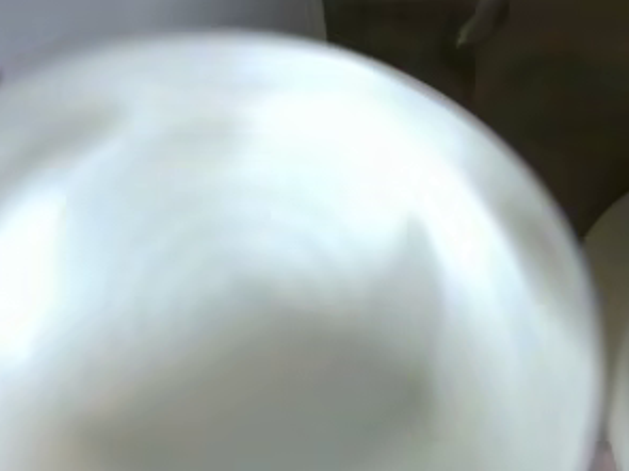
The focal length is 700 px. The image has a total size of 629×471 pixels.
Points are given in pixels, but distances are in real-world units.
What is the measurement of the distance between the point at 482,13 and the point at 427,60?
1.6 centimetres

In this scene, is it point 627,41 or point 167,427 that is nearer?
point 627,41

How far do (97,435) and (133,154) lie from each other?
69mm

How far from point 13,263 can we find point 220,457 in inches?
2.65

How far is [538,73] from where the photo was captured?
160mm

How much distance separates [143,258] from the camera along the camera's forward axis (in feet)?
0.568

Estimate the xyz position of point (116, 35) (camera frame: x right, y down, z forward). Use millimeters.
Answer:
(-43, -44, 163)

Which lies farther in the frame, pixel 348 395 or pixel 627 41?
pixel 348 395

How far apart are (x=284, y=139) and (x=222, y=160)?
15mm

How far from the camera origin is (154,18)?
0.528 feet

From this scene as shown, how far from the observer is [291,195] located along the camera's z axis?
16.7 cm

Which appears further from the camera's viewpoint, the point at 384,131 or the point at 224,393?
the point at 224,393

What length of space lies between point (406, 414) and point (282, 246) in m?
0.053

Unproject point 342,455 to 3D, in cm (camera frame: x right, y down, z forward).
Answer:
(0.7, 5.6, 17.5)

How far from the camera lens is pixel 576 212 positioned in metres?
0.170

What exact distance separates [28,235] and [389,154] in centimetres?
8.5

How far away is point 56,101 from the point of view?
0.536ft

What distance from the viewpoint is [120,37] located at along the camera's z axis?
6.36 inches

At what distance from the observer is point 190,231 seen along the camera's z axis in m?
0.172

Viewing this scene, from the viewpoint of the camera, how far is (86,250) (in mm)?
172

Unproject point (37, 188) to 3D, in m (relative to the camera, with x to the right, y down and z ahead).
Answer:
(-0.062, -0.010, 0.168)
